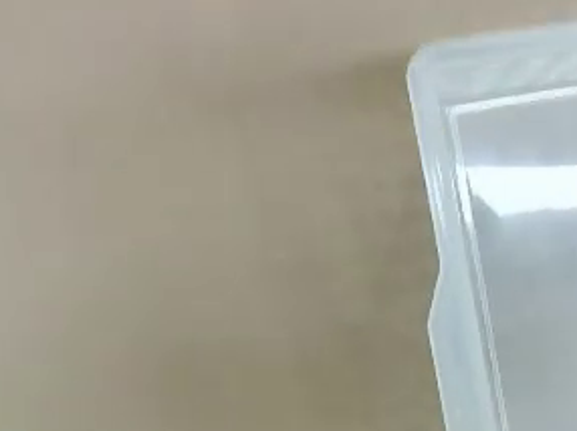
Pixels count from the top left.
depth from camera for the spot at (424, 363) Answer: about 260 millimeters
depth from camera for the spot at (107, 411) Answer: about 280 millimeters
depth from camera for the spot at (97, 97) Answer: about 267 millimeters
